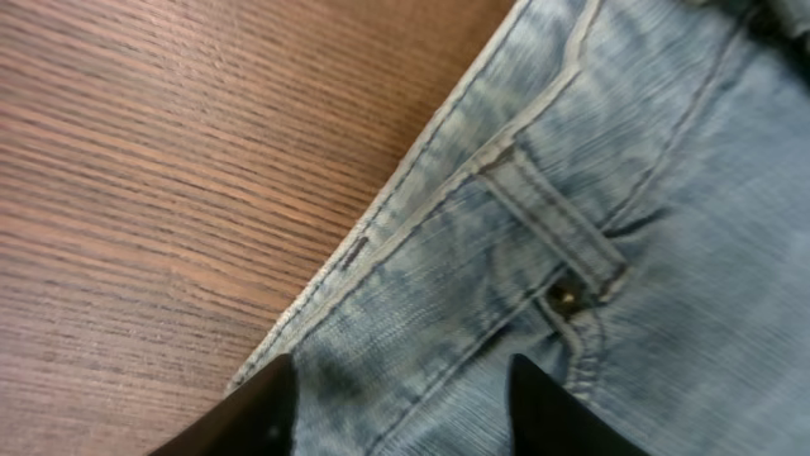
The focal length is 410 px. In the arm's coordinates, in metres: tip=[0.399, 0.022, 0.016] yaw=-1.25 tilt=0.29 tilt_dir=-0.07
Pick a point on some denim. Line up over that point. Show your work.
Denim: at (603, 171)
Going straight down, the gripper lands at: (395, 337)
Offset right in the picture ≈ 0.057 m
Offset up in the picture ≈ 0.045 m
Picture right, in the arm's axes = (cos(yaw), sin(yaw)) = (cos(-1.25), sin(-1.25)) = (0.315, -0.949)
Picture up, in the arm's axes = (-sin(yaw), cos(yaw)) = (0.949, 0.315)
Move = offset right × picture right + offset up × picture up = 0.057 × (0.315, -0.949) + 0.045 × (0.949, 0.315) = (0.061, -0.040) m
New position = tip + move = (0.399, 0.022) + (0.061, -0.040) = (0.460, -0.018) m
Length of the move = √(0.061² + (-0.040)²) = 0.073 m
Lined up to begin with (within 0.02 m)? 0.073 ≥ 0.02, so no
